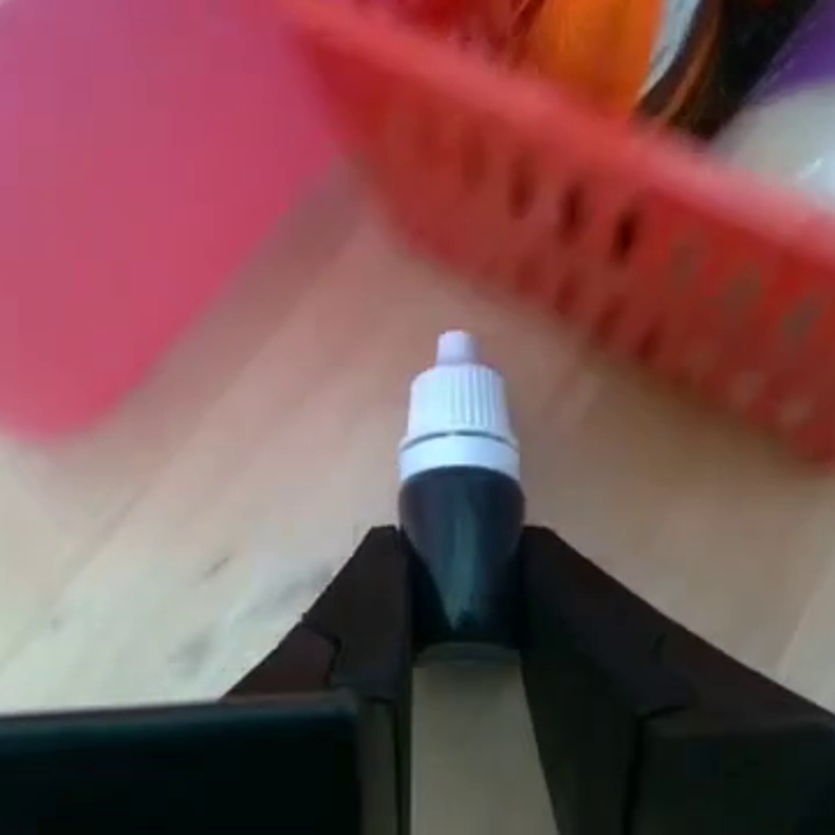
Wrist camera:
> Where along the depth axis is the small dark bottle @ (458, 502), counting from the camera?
Looks like 9 cm.
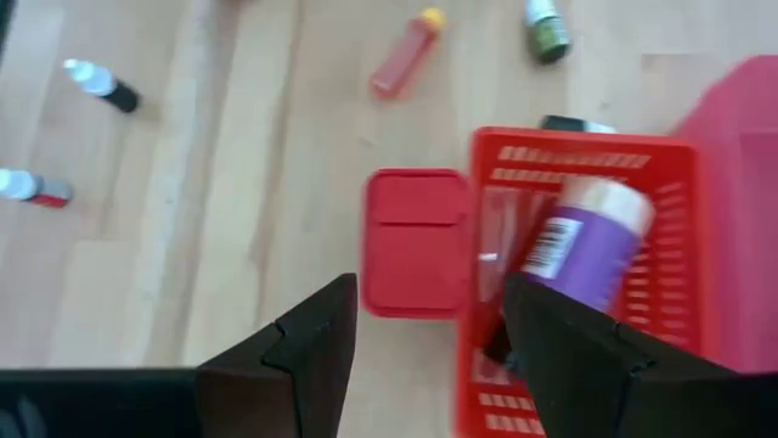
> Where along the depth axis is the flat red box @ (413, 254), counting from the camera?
Looks like 17 cm.
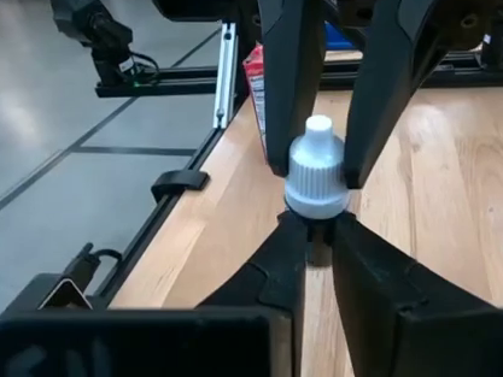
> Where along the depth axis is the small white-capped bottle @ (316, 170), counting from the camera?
Looks like 9 cm.
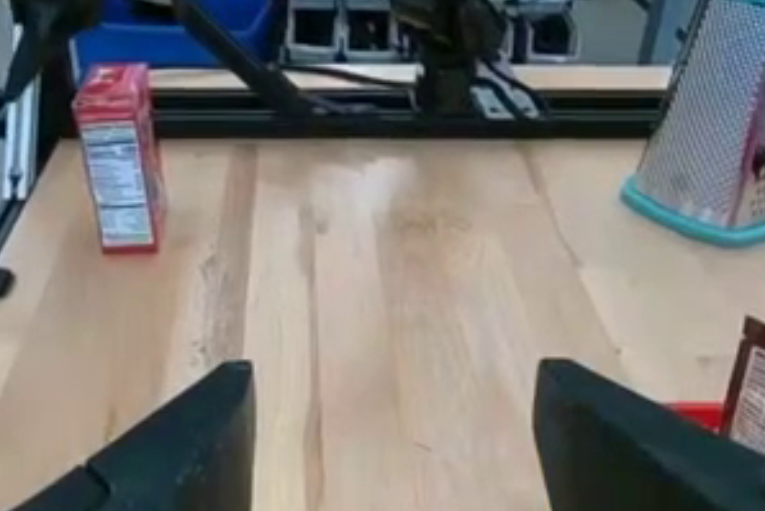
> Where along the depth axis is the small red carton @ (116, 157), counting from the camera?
Looks like 56 cm.
